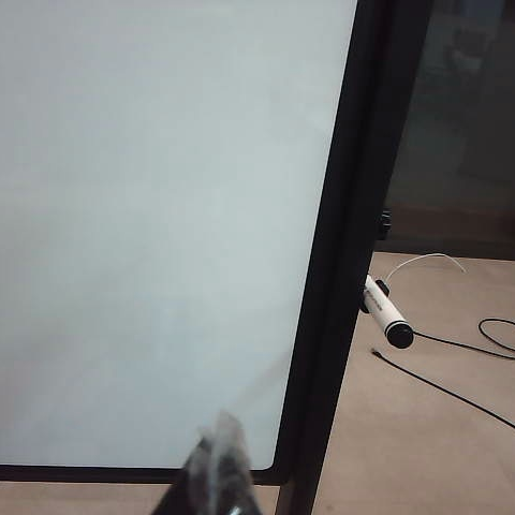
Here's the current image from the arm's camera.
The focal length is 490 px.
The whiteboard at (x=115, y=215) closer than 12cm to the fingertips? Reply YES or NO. NO.
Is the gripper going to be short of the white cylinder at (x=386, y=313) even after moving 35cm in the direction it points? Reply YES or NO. NO.
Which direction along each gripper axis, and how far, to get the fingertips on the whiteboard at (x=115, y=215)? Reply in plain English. The fingertips will meet the whiteboard at (x=115, y=215) after a gripper-frame move of 8.4cm left, 5.3cm down and 20.3cm forward.
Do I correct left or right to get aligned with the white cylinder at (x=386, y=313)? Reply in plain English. For alignment with the white cylinder at (x=386, y=313), the direction of travel is right.
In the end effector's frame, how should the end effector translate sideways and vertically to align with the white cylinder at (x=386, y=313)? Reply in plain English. Aligning the claw with the white cylinder at (x=386, y=313) in the gripper's frame takes 8.1cm right and 10.1cm down.
